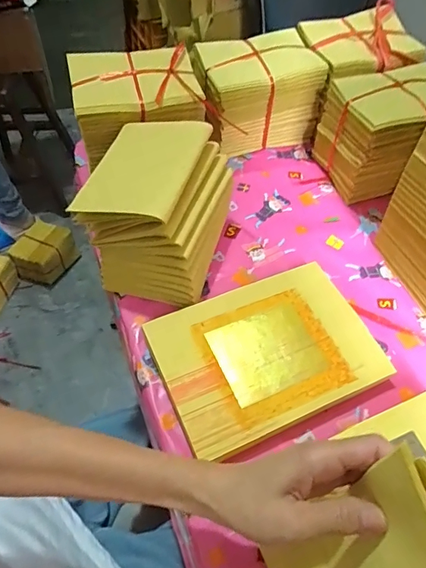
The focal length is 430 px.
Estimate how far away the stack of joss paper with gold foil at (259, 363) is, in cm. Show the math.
Opposite edges: (169, 398), (353, 309)
Physical size ≈ 22.6 cm
Size in the image = √((353 − 169)² + (398 − 309)²) = 204 px
Distance from the camera = focal length × physical size ÷ size in the image = 430 × 22.6 ÷ 204 = 47.6 cm
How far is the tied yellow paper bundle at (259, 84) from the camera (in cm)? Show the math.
Opposite edges: (203, 91), (329, 67)
Physical size ≈ 19.9 cm
Size in the image = √((329 − 203)² + (91 − 67)²) = 128 px
Distance from the camera = focal length × physical size ÷ size in the image = 430 × 19.9 ÷ 128 = 66.9 cm
